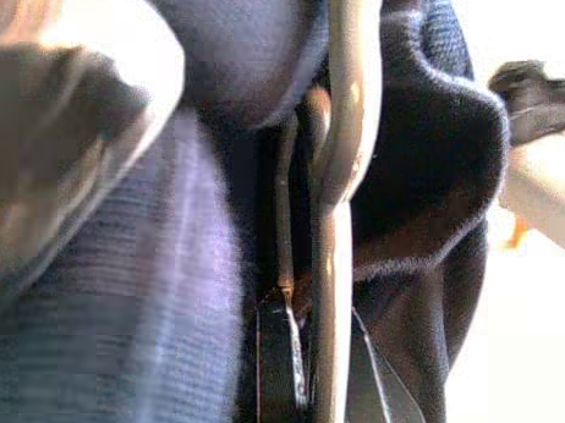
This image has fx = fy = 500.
What's the z-distance of pixel 377,363 from the camera? Answer: About 7.5 cm
What's the z-distance of pixel 336,416 from the camera? Answer: About 6.5 cm
What's the z-distance of pixel 336,385 from the camera? Answer: About 6.6 cm
What's the z-distance of pixel 338,212 from the camera? Answer: About 6.5 cm
What's the z-distance of pixel 368,355 from the camera? Answer: About 7.6 cm
